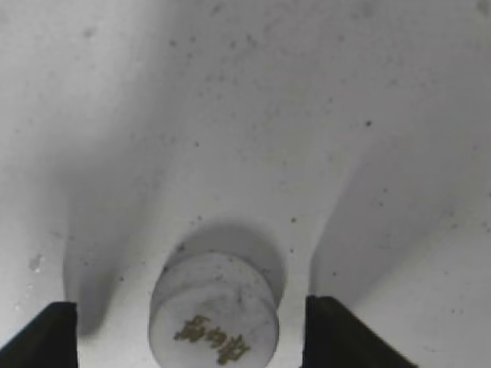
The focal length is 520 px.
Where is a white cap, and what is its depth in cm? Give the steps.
Position in the image: (213, 331)
Edge pixels: (150, 321), (277, 321)
Apparent size = 277 - 150 = 127 px
Physical size ≈ 2.7 cm
Depth = focal length × physical size / apparent size = 520 × 2.7 / 127 = 11.1 cm
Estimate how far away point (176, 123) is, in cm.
10.4
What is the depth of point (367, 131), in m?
0.104
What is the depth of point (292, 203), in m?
0.110
